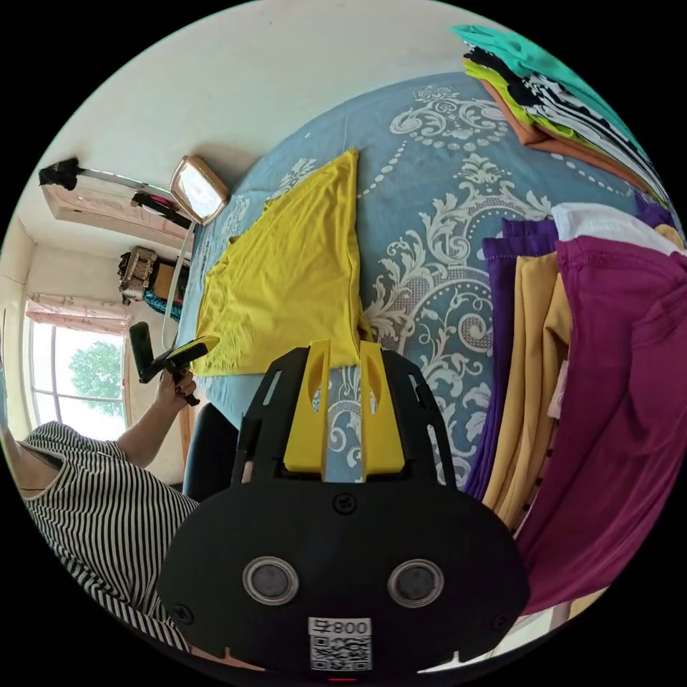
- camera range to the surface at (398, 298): 22.0 centimeters.
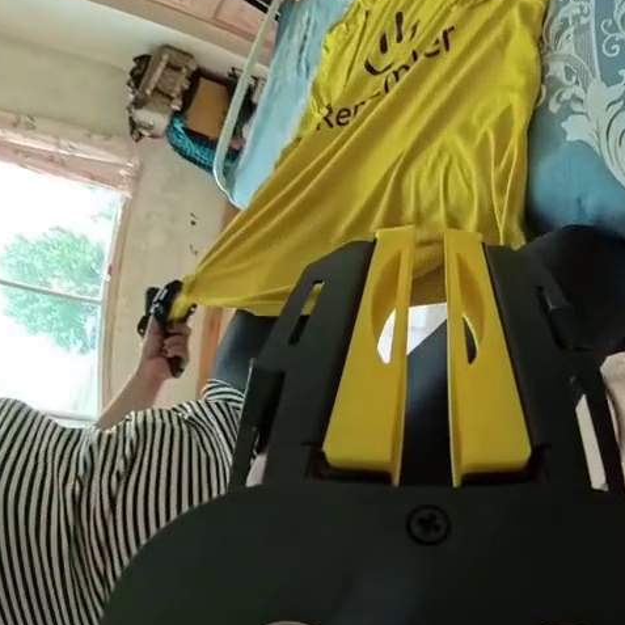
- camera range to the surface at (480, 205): 34.4 centimeters.
